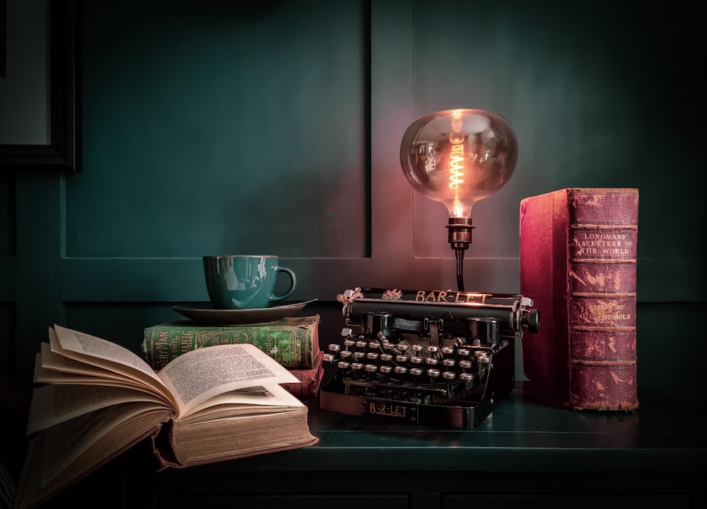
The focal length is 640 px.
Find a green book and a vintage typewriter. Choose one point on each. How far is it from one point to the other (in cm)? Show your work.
Green book: at (265, 337), depth ≈ 83.9 cm
Vintage typewriter: at (425, 354), depth ≈ 77.9 cm
Difference across the image ≈ 20.3 cm
Depth difference = 83.9 − 77.9 = 6.0 cm
Straight-line distance = √(difference across the image² + depth difference²) = √(20.3² + 6.0²) = 21.2 cm
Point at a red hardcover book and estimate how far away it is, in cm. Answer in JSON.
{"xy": [581, 296], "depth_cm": 77.9}
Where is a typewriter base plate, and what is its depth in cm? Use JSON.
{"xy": [408, 410], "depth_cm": 72.6}
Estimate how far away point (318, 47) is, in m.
1.094
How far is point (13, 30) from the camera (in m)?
1.061
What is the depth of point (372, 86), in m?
1.075
